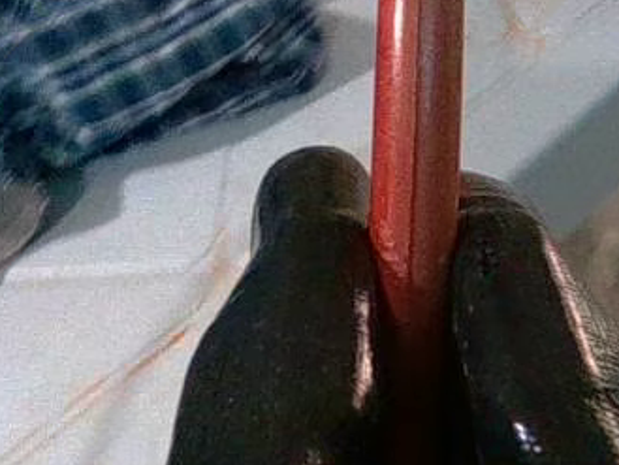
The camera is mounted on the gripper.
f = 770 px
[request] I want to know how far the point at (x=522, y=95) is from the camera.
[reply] 27.6 cm
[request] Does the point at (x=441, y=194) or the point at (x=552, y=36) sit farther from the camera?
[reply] The point at (x=552, y=36)
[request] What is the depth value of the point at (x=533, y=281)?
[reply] 6.5 cm
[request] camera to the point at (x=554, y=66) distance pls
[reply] 28.5 cm
